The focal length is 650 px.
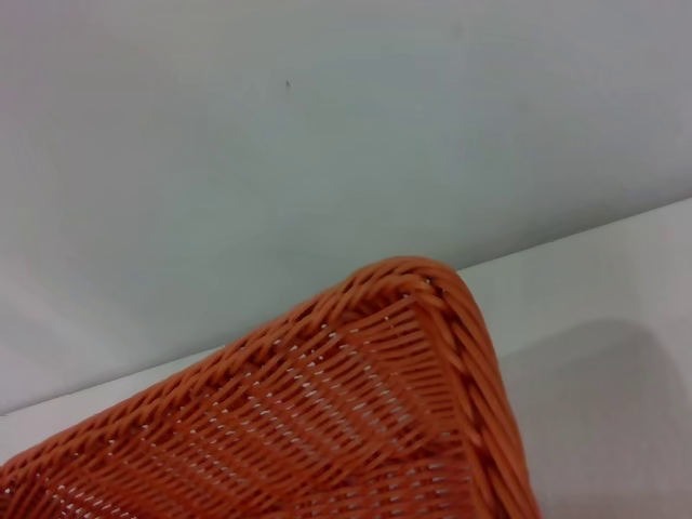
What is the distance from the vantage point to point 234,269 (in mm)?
453

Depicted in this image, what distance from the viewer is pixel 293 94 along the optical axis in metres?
0.337

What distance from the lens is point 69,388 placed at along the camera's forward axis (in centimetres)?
62.7

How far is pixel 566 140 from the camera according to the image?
338 mm

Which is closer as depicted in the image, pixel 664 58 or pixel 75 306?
pixel 664 58

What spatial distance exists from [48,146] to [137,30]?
0.109 m

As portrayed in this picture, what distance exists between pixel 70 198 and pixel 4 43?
0.351 feet

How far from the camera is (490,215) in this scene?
38.4cm

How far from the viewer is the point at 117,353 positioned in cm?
56.4

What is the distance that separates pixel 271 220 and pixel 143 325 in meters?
0.181

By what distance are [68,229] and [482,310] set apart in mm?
278

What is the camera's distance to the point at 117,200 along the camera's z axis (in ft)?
1.361

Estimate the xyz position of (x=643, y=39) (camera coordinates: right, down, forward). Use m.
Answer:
(0.129, -0.098, 0.293)

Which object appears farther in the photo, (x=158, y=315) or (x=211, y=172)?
(x=158, y=315)

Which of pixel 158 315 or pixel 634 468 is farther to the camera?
pixel 158 315

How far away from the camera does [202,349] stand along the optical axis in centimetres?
54.2

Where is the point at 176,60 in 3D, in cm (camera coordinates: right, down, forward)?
(-8.9, -10.1, 33.1)
